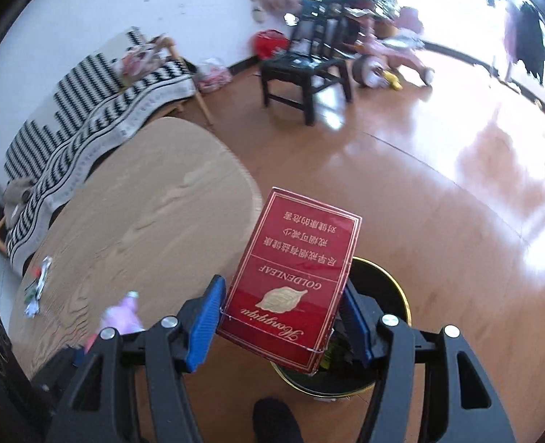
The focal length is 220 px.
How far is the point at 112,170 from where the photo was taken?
414 millimetres

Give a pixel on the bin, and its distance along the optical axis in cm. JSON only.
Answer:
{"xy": [383, 294], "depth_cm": 35.0}

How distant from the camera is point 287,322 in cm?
9.6

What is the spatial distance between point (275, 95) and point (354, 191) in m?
0.78

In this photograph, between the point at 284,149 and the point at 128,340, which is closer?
the point at 128,340

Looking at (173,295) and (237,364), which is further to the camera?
(237,364)

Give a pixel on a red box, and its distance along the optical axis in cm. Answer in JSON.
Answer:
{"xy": [297, 279], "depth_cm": 10.4}

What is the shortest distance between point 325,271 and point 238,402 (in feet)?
2.06

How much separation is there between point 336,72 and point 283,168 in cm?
71.4

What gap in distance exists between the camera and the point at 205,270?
0.695 ft

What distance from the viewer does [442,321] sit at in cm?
45.3

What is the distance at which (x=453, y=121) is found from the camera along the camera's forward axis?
33.81 inches

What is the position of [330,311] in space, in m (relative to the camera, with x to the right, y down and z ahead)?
(0.027, 0.042, 0.095)

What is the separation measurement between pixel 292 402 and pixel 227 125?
1.35 metres

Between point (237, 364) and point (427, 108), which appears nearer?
point (237, 364)

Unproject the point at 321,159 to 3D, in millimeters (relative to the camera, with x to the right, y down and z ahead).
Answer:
(200, -257, 886)

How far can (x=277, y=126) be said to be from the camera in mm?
1092

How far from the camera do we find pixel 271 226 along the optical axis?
0.12 metres

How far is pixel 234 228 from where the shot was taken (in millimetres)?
230
